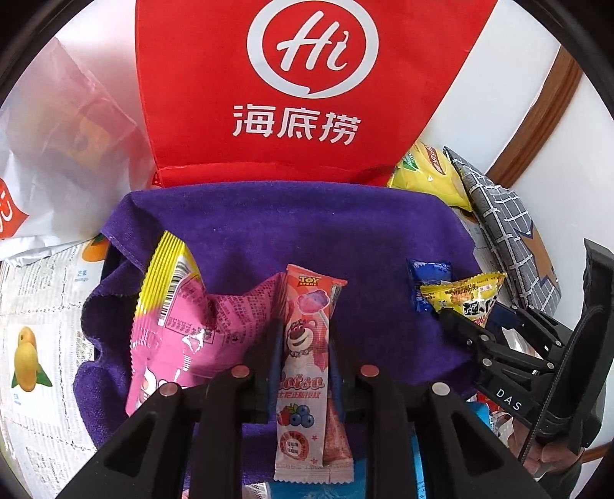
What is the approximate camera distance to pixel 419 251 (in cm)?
22.4

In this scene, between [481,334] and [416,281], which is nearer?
[481,334]

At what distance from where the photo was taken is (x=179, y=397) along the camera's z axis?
0.062m

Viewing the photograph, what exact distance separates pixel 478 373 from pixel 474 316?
5.3cm

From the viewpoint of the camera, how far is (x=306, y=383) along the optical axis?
0.303ft

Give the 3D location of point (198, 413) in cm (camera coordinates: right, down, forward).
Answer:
(-3.5, 4.9, 6.2)

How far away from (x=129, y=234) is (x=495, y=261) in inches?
17.44

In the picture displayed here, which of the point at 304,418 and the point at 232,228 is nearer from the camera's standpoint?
the point at 304,418

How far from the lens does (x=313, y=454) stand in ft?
0.253

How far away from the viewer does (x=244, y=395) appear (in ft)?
0.228

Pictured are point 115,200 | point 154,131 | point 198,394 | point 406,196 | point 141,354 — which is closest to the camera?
point 198,394

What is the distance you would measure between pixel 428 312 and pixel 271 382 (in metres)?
0.173

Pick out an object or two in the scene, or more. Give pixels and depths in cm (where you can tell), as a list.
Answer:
- pink Lotso candy stick packet (309, 295): 11.7 cm
- purple towel (307, 230): 20.9 cm
- white plastic bag (57, 153)
- small blue packet (428, 276): 19.6 cm
- red paper bag (307, 96): 12.9 cm
- pink snack bag (180, 318): 9.0 cm

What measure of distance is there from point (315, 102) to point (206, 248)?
0.459ft

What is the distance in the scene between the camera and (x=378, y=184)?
0.221m

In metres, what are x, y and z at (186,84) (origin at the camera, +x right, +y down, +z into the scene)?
(-0.074, -0.115, 0.101)

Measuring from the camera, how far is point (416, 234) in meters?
0.233

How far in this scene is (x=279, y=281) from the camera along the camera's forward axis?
0.137m
